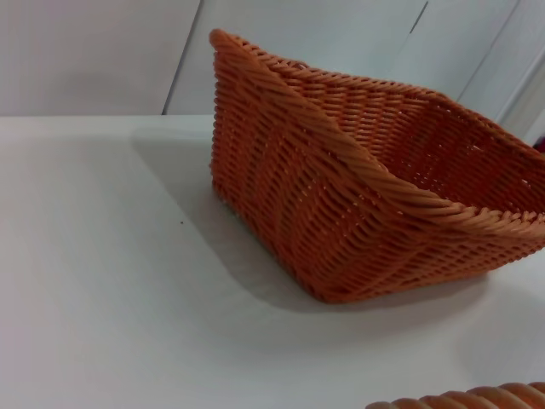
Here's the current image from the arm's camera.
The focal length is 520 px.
Operator: Could you tell me how far apart the surface at 226,365 and the surface at 461,366 really are in millimeters?
Robot: 150mm.
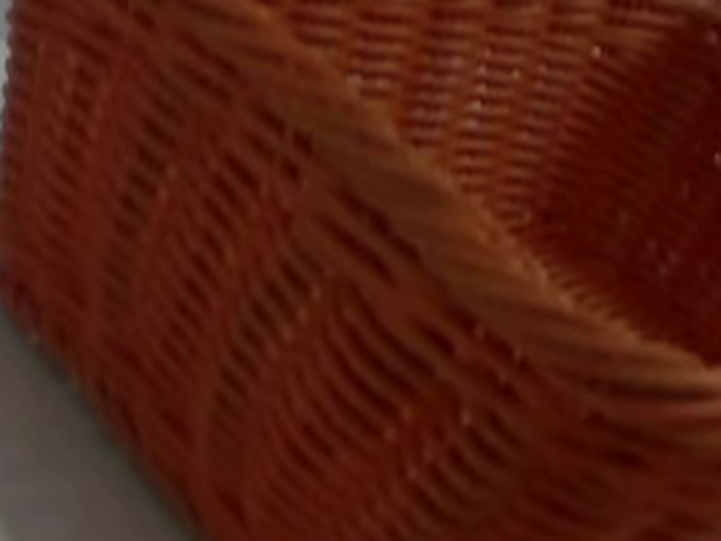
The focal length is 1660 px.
Operator: Could you tell me how far apart the surface at 618,31 and the surface at 107,165 really are in millimeters?
Robot: 218mm.
